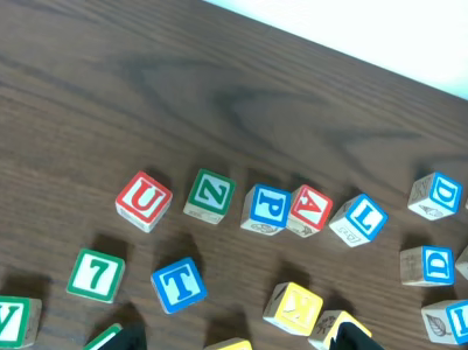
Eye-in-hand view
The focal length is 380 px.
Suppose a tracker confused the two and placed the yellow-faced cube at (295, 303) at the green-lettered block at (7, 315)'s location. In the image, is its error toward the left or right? Left
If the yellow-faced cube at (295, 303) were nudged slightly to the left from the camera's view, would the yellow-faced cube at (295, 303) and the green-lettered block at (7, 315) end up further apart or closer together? Closer together
